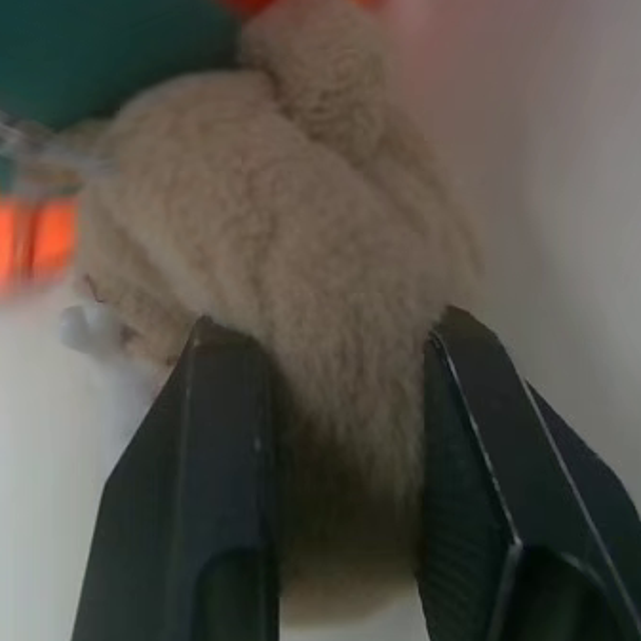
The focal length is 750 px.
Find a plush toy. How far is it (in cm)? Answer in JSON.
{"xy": [290, 252], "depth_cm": 7.9}
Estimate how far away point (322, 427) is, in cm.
7.4
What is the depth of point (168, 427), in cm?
6.7
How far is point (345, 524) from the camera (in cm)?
7.5
